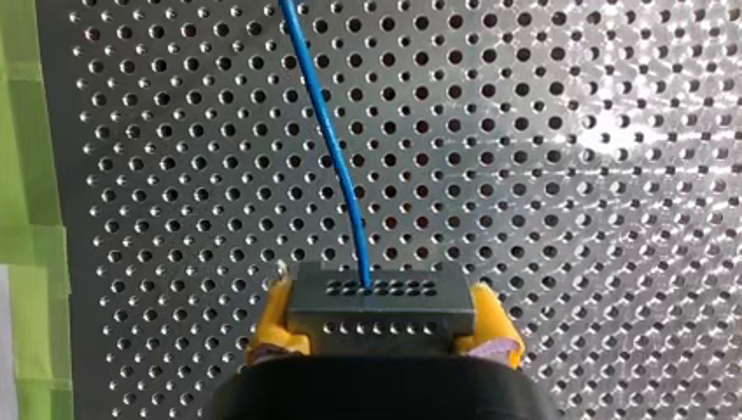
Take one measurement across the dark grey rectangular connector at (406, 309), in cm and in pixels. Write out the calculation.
True size ≈ 4.0 cm
Edges: (289, 308), (473, 310)
Size in pixels = sqrt((473 - 289)^2 + (310 - 308)^2) = 184 px
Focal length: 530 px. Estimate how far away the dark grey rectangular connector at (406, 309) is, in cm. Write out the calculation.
Depth = focal length * true size / size in pixels = 530 * 4.0 / 184 = 11.5 cm
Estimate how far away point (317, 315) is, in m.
0.114
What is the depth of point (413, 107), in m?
0.322
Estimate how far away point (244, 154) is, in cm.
33.1
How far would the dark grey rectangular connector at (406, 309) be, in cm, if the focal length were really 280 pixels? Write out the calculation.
Depth = focal length * true size / size in pixels = 280 * 4.0 / 184 = 6.1 cm
